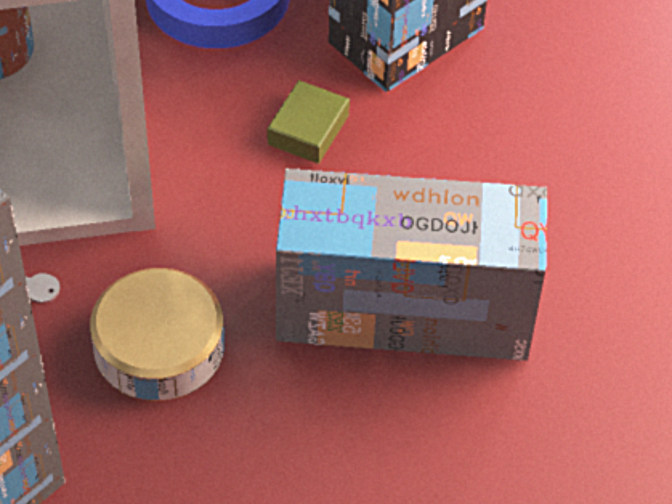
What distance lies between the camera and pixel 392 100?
134.7 cm

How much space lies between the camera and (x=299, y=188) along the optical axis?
3.841 feet

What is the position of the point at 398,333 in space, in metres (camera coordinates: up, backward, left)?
(-0.052, -1.204, -0.040)

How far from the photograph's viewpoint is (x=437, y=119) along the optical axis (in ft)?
4.39

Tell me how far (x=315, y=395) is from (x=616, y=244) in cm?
23.7

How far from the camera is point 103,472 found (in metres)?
1.16

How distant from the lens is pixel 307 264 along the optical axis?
3.776 feet

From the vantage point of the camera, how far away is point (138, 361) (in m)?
1.17

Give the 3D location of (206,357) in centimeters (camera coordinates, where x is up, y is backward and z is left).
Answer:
(-6.6, -117.8, 8.2)

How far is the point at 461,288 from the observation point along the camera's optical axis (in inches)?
45.62

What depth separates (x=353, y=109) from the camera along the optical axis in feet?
4.40
